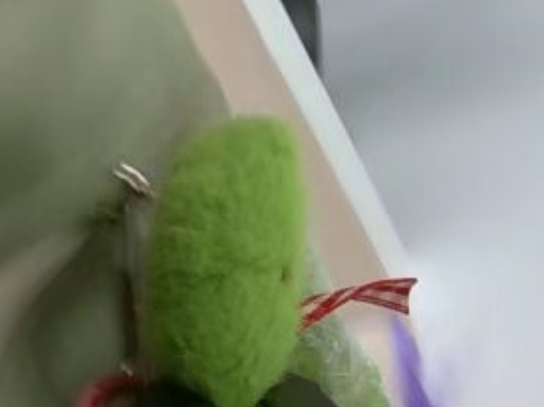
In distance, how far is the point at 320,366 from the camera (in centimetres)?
9.4

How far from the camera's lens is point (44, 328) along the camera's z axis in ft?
0.331

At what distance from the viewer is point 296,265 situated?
87 millimetres

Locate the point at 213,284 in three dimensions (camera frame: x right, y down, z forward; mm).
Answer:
(-6, 8, 81)

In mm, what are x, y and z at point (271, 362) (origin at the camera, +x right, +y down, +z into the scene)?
(0, 17, 83)

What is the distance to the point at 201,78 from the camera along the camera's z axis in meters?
0.133

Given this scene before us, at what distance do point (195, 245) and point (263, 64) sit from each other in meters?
0.623

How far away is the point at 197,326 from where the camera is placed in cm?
8.0

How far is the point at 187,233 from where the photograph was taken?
0.083 meters

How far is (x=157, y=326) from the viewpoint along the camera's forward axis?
0.269ft

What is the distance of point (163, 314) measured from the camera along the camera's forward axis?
8.1 centimetres

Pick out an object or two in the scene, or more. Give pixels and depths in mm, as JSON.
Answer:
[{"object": "plush keychain", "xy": [225, 282], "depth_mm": 81}]
